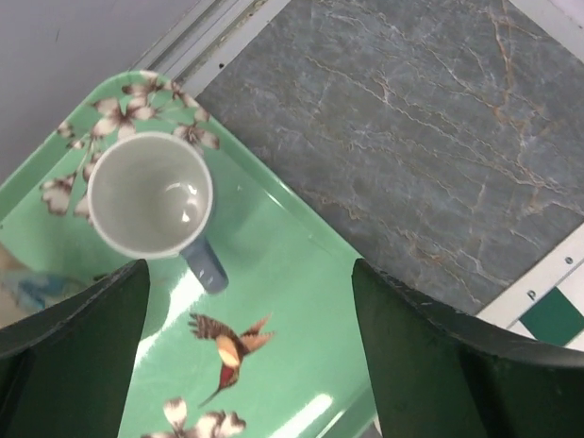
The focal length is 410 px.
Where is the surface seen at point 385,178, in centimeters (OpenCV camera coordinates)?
(6.9, -3.0, 31.4)

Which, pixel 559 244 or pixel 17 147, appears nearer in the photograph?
pixel 17 147

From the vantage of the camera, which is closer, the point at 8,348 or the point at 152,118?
the point at 8,348

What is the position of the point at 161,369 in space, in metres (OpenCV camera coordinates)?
(-0.096, 0.110, 0.291)

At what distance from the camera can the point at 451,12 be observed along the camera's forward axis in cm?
32.5

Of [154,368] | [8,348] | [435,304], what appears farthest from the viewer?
[154,368]

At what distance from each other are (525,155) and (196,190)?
0.811ft

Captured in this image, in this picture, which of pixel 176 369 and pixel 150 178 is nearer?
pixel 150 178

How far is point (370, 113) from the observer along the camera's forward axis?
1.038ft

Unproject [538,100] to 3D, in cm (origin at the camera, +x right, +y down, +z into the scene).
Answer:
(18.5, -9.0, 32.4)

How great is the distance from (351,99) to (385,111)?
27 mm

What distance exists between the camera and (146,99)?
1.001 feet

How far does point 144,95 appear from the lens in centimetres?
30.5

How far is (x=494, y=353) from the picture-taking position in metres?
0.07

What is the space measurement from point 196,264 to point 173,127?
0.12 m

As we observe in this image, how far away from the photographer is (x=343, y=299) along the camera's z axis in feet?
0.99

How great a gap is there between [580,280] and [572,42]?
0.592 ft

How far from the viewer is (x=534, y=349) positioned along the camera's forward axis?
7.5cm

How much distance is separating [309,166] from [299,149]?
15mm

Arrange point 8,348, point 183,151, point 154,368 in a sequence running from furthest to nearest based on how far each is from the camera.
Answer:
point 154,368 > point 183,151 > point 8,348

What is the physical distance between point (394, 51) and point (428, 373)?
0.943 feet

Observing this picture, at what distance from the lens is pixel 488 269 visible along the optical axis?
313 millimetres

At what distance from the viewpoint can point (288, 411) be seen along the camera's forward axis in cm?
29.4
